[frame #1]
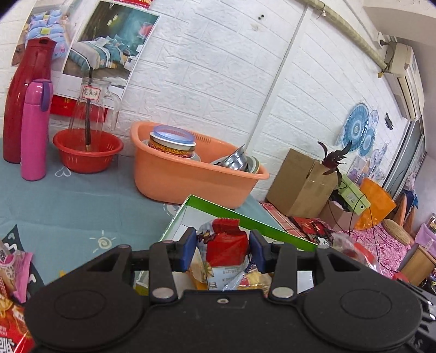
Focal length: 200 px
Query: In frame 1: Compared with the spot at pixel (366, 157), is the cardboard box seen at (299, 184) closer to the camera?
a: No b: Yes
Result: b
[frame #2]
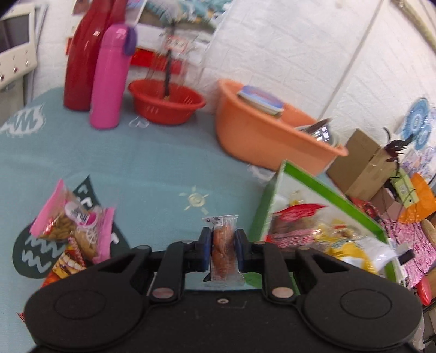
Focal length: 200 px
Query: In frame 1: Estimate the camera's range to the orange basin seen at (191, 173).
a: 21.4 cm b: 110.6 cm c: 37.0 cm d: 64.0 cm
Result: c
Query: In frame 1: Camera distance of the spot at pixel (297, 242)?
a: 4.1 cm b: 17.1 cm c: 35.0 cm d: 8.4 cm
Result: c
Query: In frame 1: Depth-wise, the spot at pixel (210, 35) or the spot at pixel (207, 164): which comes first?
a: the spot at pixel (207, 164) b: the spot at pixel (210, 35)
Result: a
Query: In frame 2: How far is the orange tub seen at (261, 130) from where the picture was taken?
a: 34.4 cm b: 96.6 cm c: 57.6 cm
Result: a
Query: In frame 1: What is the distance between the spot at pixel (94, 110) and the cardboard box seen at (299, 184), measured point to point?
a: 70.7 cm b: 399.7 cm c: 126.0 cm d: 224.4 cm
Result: a
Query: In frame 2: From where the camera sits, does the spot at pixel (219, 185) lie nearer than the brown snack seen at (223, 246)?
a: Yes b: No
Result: b
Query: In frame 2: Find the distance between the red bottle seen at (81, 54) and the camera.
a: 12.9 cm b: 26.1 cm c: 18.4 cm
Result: b
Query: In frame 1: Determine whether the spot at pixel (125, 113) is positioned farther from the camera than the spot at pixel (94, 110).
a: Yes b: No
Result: a
